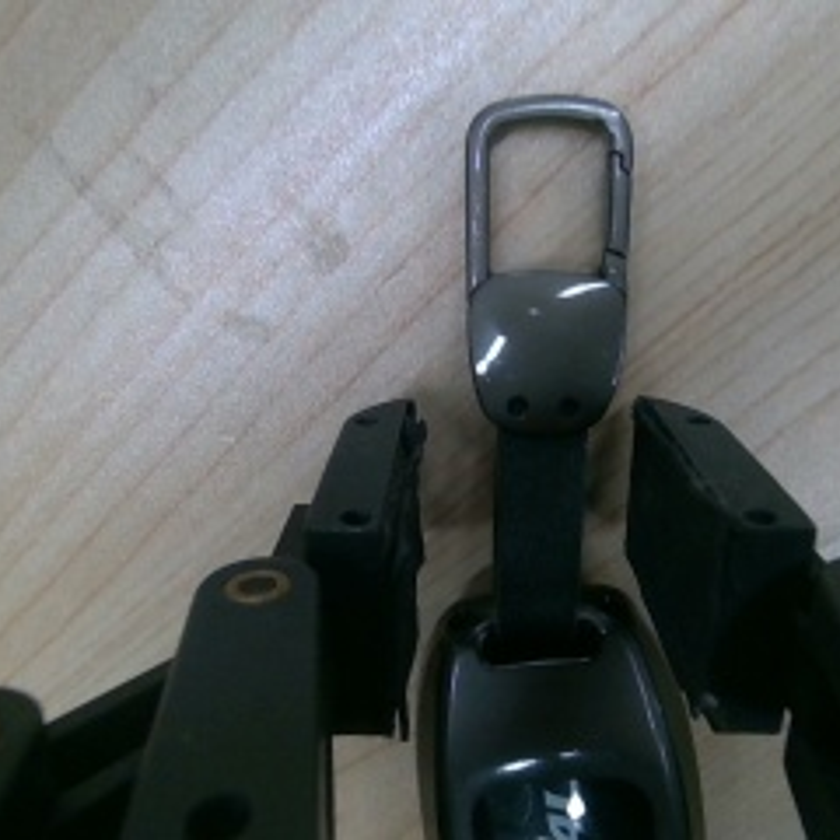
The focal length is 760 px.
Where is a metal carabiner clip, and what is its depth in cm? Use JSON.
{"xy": [547, 316], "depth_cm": 8.4}
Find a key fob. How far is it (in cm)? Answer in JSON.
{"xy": [558, 750], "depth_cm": 8.2}
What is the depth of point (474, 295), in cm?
8.5
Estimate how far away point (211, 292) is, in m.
0.109
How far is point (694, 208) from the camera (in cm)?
10.2
